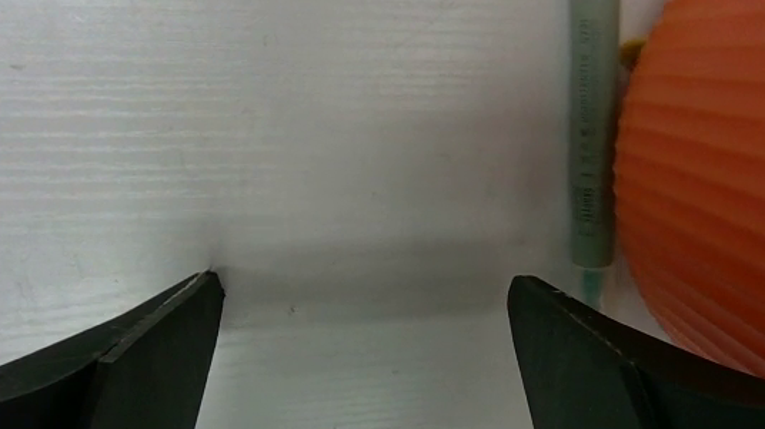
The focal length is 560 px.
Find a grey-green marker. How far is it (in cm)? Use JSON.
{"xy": [593, 111], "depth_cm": 14.3}
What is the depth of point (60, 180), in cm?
14.0
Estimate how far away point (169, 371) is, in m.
0.11
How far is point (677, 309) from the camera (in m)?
0.12
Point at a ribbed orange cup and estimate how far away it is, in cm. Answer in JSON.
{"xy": [738, 140], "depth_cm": 9.9}
